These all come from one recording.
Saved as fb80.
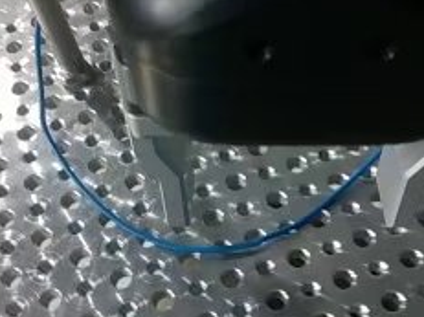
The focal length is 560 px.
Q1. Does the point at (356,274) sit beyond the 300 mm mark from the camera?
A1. No

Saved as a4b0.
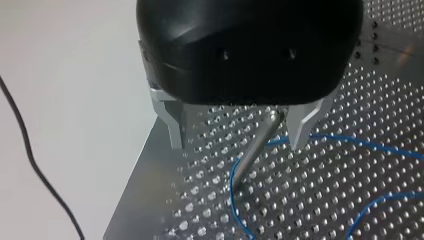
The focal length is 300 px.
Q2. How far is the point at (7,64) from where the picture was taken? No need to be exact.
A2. 383 mm

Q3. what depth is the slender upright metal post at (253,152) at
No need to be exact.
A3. 264 mm

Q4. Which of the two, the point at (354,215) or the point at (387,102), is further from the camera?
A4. The point at (387,102)

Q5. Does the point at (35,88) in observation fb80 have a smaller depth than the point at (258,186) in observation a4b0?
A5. Yes

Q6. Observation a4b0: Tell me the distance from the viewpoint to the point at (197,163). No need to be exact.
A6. 357 mm

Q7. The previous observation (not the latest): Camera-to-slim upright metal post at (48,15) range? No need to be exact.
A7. 247 mm

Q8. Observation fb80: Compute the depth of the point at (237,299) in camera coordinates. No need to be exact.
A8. 217 mm

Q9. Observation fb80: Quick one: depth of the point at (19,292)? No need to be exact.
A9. 229 mm

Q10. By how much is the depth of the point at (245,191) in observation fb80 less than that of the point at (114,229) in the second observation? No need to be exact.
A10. 67 mm

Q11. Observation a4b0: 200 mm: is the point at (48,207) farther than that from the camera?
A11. Yes

